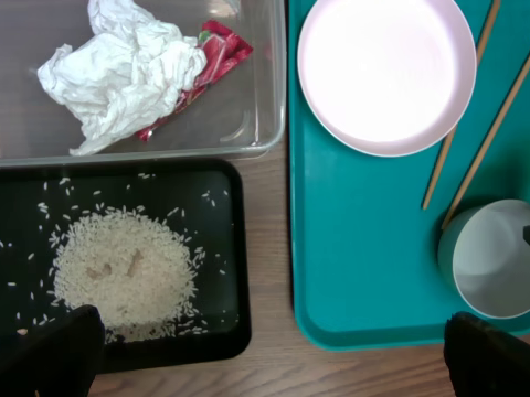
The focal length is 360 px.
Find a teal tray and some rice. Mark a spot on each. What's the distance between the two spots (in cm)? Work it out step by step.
Teal tray: at (377, 301), depth ≈ 38.9 cm
Rice: at (138, 288), depth ≈ 35.4 cm
Gap in the image plane ≈ 24.7 cm
Depth gap = 38.9 - 35.4 = 3.5 cm
Straight-line distance = √(gap in the image plane² + depth gap²) = √(24.7² + 3.5²) = 24.9 cm
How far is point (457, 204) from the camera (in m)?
0.39
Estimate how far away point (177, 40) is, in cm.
29.7
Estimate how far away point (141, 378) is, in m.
0.36
